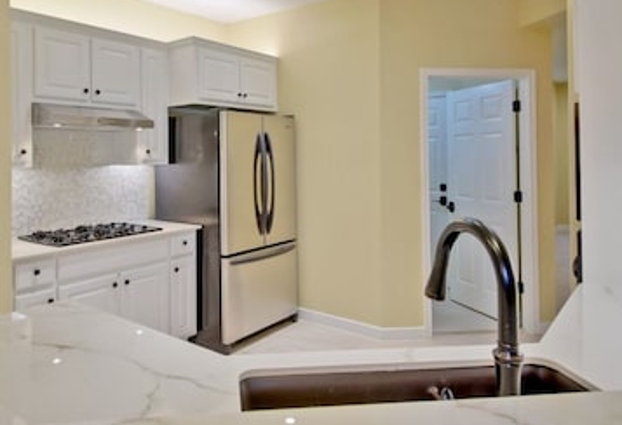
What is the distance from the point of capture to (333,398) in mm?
1199

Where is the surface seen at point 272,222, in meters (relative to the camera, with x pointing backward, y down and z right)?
(-3.73, 0.06, -0.32)

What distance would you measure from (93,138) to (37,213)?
0.65 m

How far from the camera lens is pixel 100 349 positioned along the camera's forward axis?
1.13 metres

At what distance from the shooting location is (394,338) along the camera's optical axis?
12.4 ft

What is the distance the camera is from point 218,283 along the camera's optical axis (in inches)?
133

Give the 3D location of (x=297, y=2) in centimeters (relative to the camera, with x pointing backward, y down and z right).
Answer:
(-372, -174, -12)

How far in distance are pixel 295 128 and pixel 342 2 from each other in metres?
1.07

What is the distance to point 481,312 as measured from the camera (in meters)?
4.41

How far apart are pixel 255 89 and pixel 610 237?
8.64 ft

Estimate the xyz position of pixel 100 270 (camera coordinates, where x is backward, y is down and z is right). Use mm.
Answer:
(-2752, 343, -1269)

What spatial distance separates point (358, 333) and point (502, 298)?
2.79 meters

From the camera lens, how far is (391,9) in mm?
3473

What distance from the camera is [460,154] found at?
4.46 metres

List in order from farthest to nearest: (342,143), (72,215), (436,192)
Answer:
(436,192)
(342,143)
(72,215)

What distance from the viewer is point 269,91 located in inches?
154

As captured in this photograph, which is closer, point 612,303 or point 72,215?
point 612,303

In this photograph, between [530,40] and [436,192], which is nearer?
[530,40]

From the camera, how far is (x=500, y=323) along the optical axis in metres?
1.14

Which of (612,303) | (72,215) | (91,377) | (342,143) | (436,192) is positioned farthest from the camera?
(436,192)

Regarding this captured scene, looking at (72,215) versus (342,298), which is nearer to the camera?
(72,215)

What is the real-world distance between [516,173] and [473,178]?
43 centimetres

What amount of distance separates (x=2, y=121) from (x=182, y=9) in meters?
2.14
